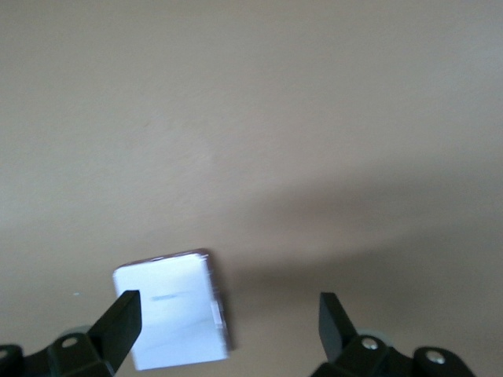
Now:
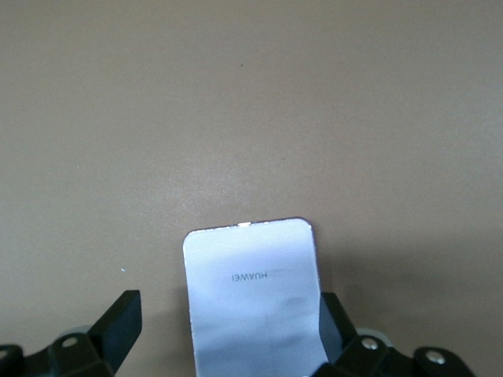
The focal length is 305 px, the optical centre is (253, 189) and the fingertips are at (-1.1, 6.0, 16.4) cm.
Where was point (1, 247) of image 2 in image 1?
out of view
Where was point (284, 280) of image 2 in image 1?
[188, 299]
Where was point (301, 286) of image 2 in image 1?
[200, 303]
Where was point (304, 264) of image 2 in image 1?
[200, 287]
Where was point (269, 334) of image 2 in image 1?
[181, 336]
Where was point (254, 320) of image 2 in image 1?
[169, 327]
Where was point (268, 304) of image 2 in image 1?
[178, 315]
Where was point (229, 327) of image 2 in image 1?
[153, 332]
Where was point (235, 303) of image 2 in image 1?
[155, 316]
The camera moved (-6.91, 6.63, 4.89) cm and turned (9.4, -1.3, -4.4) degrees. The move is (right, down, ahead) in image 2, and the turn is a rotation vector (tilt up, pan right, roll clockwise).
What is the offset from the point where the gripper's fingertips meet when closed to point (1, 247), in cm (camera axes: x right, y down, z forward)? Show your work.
In image 1: out of view, so can't triangulate
Estimated depth ≈ 20.6 cm
Right of the camera ≈ -17.2 cm
Down from the camera ≈ 3.9 cm
Offset = (right, down, depth) - fingertips = (-17.2, 3.9, 20.6) - (-1.1, 6.0, 16.4) = (-16.1, -2.1, 4.2) cm
Would closing now pinch that exact spot? no
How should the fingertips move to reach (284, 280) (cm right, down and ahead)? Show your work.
In image 1: (188, 299)
Lens distortion: small
Without the rotation = (188, 299) rotated by (-9.4, 1.3, 4.4) degrees = (180, 353)
Parallax in x = 180 - 284 = -104 px
Pixels from centre = 180 - 253 = -73 px
Depth = (focal length * move right - pixels from centre * move ahead) / parallax = (305 * (-6.91) - (-73) * 4.89) / (-104) = (-2107.55 - (-356.97)) / (-104) = -1750.58 / (-104) = 16.8 cm
Right of the camera = (x - centre x) * depth / focal length = (284 - 253) * 16.8 / 305 = 1.7 cm
Down from the camera = (y - centre y) * depth / focal length = (280 - 189) * 16.8 / 305 = 5.0 cm
Offset = (right, down, depth) - fingertips = (1.7, 5.0, 16.8) - (-1.1, 6.0, 16.4) = (2.8, -1.0, 0.4) cm
Would closing now pinch that exact spot? maybe
